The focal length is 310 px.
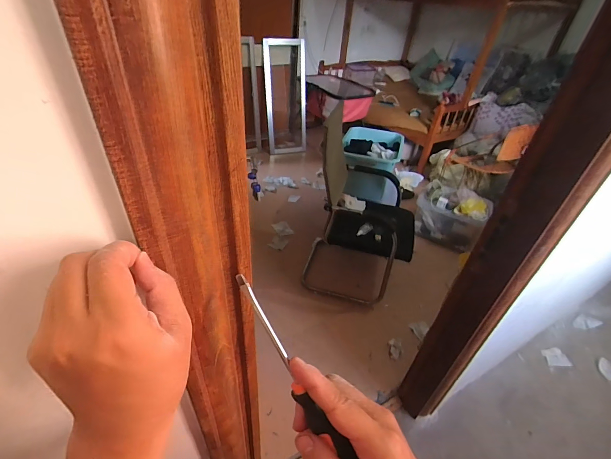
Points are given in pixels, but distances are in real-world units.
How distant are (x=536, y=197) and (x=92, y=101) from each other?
84.4 centimetres

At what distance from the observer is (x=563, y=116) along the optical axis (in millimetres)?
694

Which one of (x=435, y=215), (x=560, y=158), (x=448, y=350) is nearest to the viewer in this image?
(x=560, y=158)

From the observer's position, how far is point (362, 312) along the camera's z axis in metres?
1.77

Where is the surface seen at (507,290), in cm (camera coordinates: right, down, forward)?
(53.6, 16.3, 85.5)

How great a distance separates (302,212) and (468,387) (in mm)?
1487

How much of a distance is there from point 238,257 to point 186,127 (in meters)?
0.14

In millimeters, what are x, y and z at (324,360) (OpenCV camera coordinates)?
(95, 689, 1623)

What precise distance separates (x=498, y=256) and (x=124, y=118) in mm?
927

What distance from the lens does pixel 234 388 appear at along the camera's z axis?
0.41m

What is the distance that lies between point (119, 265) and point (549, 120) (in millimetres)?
868

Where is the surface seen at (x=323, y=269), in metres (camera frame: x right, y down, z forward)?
(0.112, 0.255, 2.005)

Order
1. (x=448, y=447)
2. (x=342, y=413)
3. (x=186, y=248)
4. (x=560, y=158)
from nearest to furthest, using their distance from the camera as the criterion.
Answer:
(x=342, y=413)
(x=186, y=248)
(x=560, y=158)
(x=448, y=447)

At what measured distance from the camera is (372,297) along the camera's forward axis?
71.58 inches

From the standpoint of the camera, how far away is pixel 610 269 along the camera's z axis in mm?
1402

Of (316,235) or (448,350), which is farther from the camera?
(316,235)

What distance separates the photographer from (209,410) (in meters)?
0.39

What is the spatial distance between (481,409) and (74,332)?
1601mm

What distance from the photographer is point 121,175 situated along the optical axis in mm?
181

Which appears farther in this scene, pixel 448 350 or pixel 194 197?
pixel 448 350

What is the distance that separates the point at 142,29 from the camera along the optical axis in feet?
0.51

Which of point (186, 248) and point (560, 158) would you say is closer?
point (186, 248)

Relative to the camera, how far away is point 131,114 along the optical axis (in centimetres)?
17.1
